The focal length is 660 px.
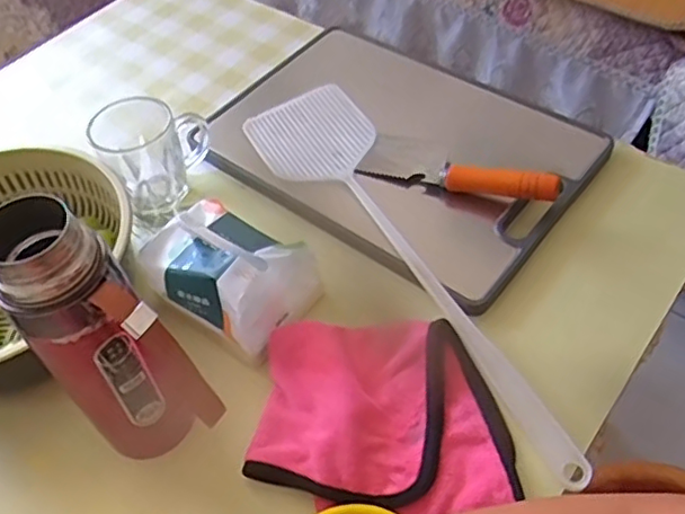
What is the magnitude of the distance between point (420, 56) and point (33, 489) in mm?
872

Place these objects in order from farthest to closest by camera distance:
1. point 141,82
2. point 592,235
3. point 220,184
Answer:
point 141,82 > point 220,184 > point 592,235

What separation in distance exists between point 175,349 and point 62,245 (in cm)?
9.1

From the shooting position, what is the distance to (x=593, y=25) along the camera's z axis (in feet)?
2.894

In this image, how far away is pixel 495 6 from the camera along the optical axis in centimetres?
97.6

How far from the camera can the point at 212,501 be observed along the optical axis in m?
0.457

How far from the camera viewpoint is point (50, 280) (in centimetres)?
33.7

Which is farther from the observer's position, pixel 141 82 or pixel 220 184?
pixel 141 82

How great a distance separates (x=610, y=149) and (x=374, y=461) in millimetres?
351

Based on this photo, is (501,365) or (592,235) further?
(592,235)

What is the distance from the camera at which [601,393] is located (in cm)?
51.5

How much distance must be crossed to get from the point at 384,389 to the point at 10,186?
0.379 metres

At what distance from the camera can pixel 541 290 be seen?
20.82 inches

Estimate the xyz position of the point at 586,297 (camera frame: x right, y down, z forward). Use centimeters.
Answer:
(19.9, 3.3, 53.8)

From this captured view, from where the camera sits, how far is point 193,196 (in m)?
0.638

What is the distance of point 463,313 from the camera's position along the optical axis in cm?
50.1

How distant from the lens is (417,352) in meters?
0.481

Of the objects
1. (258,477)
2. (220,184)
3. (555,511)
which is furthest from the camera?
(220,184)

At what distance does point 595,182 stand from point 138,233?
41.3 centimetres

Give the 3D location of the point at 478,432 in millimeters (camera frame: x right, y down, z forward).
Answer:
(94, 121, 455)

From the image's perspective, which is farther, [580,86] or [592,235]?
[580,86]

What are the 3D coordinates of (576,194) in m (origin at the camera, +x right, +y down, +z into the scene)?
(0.201, -0.054, 0.565)

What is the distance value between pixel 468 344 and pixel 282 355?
0.139 m
